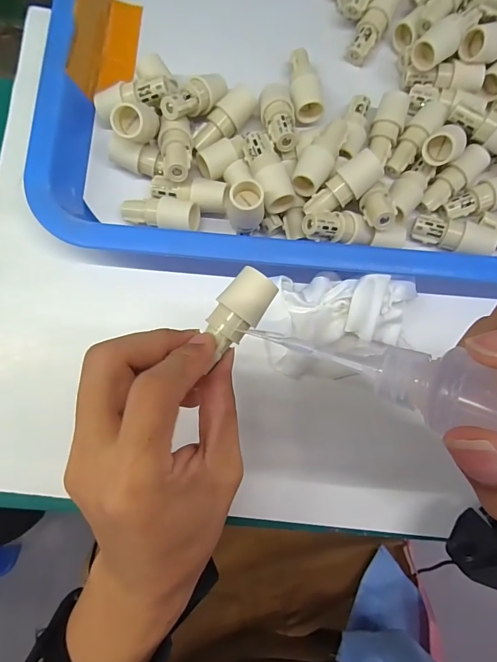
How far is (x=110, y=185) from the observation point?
0.28 meters

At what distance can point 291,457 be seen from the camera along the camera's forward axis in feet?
0.84

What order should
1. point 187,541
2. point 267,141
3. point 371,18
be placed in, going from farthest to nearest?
1. point 371,18
2. point 267,141
3. point 187,541

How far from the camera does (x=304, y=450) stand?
0.26 m

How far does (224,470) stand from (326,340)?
116 millimetres

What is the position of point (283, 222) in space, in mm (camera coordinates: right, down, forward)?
(24, -76, 263)

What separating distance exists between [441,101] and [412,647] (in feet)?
1.37

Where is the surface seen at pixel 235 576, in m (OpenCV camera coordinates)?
(-0.014, 0.263, 0.402)

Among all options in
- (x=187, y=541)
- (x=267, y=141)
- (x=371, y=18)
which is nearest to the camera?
(x=187, y=541)

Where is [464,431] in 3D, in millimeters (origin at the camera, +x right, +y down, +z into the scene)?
(61, 29, 107)

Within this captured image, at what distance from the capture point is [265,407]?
259 mm

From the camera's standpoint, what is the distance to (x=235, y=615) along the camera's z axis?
0.39 m

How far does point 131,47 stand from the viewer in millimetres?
290

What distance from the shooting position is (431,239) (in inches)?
10.48

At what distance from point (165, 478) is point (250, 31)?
18.08 inches

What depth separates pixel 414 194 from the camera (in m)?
0.26

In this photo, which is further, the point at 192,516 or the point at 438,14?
the point at 438,14

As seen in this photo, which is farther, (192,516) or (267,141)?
(267,141)

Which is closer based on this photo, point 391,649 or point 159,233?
point 159,233

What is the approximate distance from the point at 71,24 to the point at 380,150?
22.9 centimetres

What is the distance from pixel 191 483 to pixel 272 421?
0.11 meters

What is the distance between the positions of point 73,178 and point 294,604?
45.4 cm

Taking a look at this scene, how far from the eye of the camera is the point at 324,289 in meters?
0.26
